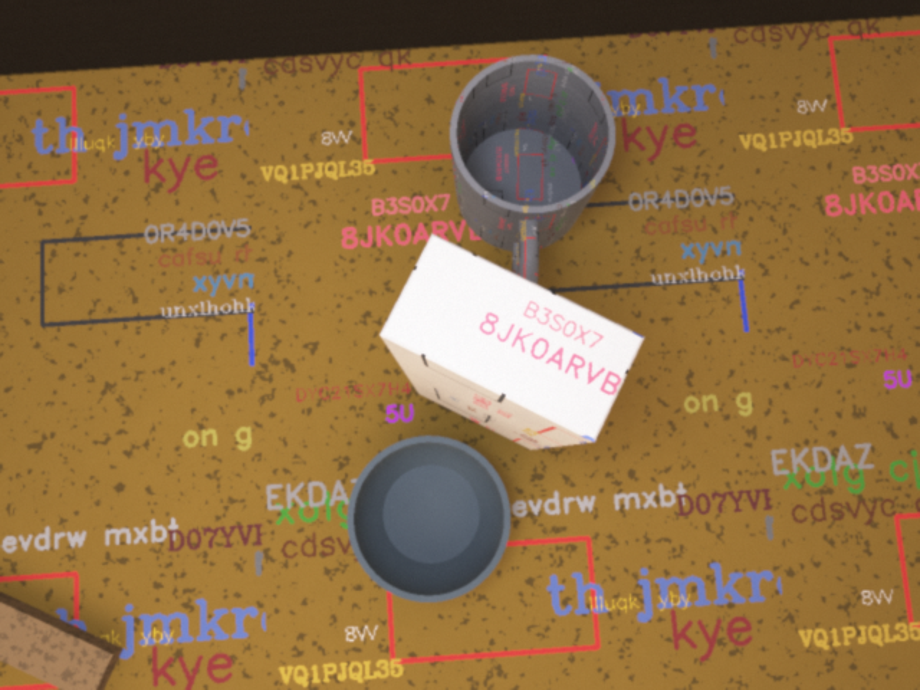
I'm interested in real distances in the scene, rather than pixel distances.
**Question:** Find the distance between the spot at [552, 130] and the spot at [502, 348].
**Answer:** roughly 0.253 m

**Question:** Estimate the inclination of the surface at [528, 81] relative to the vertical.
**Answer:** roughly 1°

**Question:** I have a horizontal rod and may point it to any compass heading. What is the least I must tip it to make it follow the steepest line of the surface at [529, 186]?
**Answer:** roughly 0°

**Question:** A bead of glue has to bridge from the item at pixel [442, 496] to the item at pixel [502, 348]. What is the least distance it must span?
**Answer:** roughly 0.014 m

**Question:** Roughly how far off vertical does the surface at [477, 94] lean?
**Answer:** roughly 2°

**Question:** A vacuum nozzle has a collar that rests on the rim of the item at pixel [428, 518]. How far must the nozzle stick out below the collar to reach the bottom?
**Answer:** roughly 0.031 m

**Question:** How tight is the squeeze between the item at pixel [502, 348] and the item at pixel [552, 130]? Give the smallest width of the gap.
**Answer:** roughly 0.022 m

